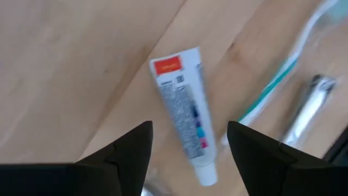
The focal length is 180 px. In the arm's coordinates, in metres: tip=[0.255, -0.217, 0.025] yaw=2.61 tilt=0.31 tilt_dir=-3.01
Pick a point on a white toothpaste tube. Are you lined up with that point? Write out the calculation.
White toothpaste tube: pixel (182, 119)
Where the gripper would land: (184, 123)
Gap right in the picture ~ -0.001 m
Gap up in the picture ~ 0.002 m
Picture right, in the arm's axes = (cos(yaw), sin(yaw)) = (cos(2.61), sin(2.61)) = (-0.862, 0.507)
Picture up, in the arm's axes = (-sin(yaw), cos(yaw)) = (-0.507, -0.862)
Move = gap right * picture right + gap up * picture up = -0.001 * (-0.862, 0.507) + 0.002 * (-0.507, -0.862) = (0.000, -0.002) m
Goal = tip + move = (0.255, -0.217) + (0.000, -0.002) = (0.255, -0.219) m
Distance to move = sqrt(0.000**2 + (-0.002)**2) = 0.002 m
Lined up (within 0.02 m)? 0.002 < 0.02, so yes
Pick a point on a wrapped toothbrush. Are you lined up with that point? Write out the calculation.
Wrapped toothbrush: pixel (272, 81)
Where the gripper would land: (184, 123)
Gap right in the picture ~ 0.077 m
Gap up in the picture ~ 0.028 m
Picture right, in the arm's axes = (cos(yaw), sin(yaw)) = (cos(2.61), sin(2.61)) = (-0.862, 0.507)
Picture up, in the arm's axes = (-sin(yaw), cos(yaw)) = (-0.507, -0.862)
Move = gap right * picture right + gap up * picture up = 0.077 * (-0.862, 0.507) + 0.028 * (-0.507, -0.862) = (-0.081, 0.015) m
Goal = tip + move = (0.255, -0.217) + (-0.081, 0.015) = (0.174, -0.202) m
Distance to move = sqrt((-0.081)**2 + 0.015**2) = 0.082 m
Lined up (within 0.02 m)? 0.082 >= 0.02, so no
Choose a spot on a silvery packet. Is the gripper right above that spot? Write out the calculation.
Silvery packet: pixel (310, 101)
Where the gripper would land: (184, 123)
Gap right in the picture ~ 0.106 m
Gap up in the picture ~ 0.013 m
Picture right, in the arm's axes = (cos(yaw), sin(yaw)) = (cos(2.61), sin(2.61)) = (-0.862, 0.507)
Picture up, in the arm's axes = (-sin(yaw), cos(yaw)) = (-0.507, -0.862)
Move = gap right * picture right + gap up * picture up = 0.106 * (-0.862, 0.507) + 0.013 * (-0.507, -0.862) = (-0.098, 0.043) m
Goal = tip + move = (0.255, -0.217) + (-0.098, 0.043) = (0.157, -0.174) m
Distance to move = sqrt((-0.098)**2 + 0.043**2) = 0.107 m
Lined up (within 0.02 m)? 0.107 >= 0.02, so no
